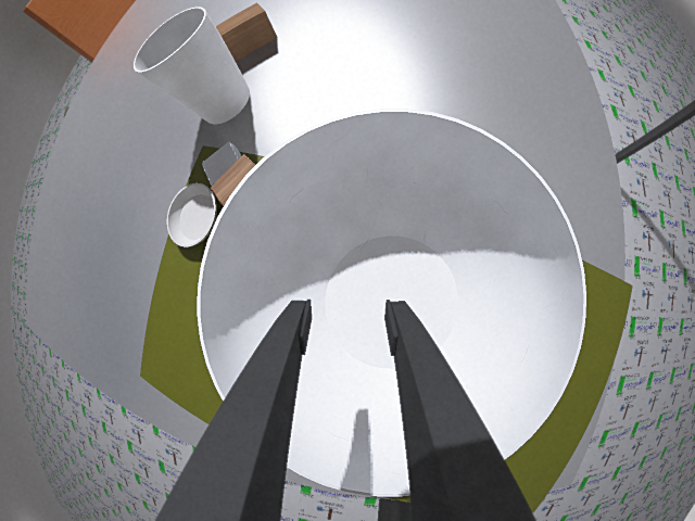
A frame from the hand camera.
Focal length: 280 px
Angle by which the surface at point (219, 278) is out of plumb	7 degrees
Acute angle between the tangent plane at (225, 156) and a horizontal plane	0 degrees
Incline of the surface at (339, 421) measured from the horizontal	49 degrees
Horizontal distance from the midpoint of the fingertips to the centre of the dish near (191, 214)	17 cm
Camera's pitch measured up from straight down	9 degrees
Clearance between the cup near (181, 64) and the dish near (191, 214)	7 cm
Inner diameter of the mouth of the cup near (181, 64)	7 cm
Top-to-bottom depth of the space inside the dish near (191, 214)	1 cm
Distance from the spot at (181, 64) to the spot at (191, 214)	14 cm
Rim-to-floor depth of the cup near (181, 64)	10 cm
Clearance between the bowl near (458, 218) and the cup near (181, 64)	12 cm
